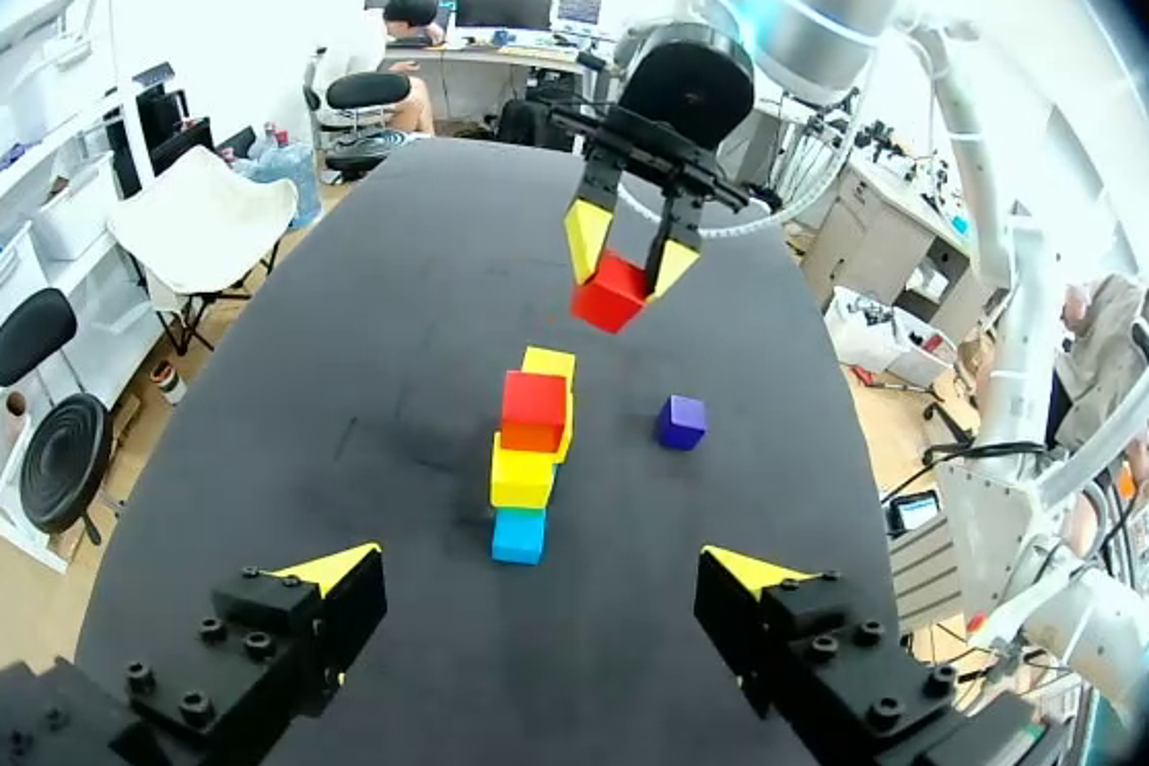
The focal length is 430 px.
With two side-by-side cameras at this spot, which would have the bigger pixel offset between views: the purple cube located at 680,425 or the yellow cube located at 521,472? the yellow cube
Using a heat-style depth colormap where near is light and far is dark, would the purple cube located at 680,425 or the yellow cube located at 521,472 be the lighter patch? Answer the yellow cube located at 521,472 or the purple cube located at 680,425. the yellow cube
